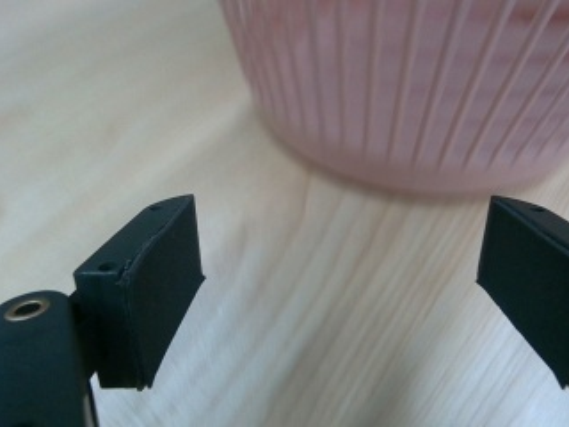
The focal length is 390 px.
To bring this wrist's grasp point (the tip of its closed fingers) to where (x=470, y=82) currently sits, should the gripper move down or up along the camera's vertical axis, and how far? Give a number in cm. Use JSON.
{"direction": "up", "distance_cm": 4.9}

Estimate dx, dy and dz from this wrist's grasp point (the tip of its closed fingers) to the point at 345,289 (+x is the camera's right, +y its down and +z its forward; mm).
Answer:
(7, 24, 42)

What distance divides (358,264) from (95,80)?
0.22 meters

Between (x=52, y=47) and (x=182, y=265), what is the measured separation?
28.9cm

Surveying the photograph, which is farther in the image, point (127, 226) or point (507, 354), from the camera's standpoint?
point (507, 354)

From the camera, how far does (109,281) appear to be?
0.222ft

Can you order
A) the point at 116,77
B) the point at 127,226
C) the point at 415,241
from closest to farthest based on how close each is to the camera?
the point at 127,226
the point at 415,241
the point at 116,77

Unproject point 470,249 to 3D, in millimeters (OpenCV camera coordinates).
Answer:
(79, 16, 159)

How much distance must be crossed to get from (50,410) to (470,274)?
0.15 m

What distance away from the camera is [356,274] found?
0.16 meters

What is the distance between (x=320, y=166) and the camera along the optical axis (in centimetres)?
19.3

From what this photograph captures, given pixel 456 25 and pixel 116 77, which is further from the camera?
pixel 116 77

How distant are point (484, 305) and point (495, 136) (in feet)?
0.21

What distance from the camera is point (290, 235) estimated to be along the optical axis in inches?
6.79

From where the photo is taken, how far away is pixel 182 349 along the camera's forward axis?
5.74 inches

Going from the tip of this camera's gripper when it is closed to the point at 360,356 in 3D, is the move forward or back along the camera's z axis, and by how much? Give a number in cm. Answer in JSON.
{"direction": "forward", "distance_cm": 2.6}

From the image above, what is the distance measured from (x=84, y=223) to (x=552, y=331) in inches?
7.41

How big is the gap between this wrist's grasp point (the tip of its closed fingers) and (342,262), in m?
0.05

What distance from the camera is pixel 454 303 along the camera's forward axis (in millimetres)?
146

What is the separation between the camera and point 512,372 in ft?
0.42

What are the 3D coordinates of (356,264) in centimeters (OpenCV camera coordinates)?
(3.1, 2.1, 16.1)

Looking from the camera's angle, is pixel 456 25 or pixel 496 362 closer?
pixel 456 25

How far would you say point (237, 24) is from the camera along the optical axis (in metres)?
0.15

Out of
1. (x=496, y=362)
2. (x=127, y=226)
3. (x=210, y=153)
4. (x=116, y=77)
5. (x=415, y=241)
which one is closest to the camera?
(x=127, y=226)

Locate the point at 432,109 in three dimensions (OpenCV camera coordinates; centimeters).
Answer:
(5.3, -3.7, 13.3)

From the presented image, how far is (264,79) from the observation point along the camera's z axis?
16.7 cm

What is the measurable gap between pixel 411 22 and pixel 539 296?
0.269ft
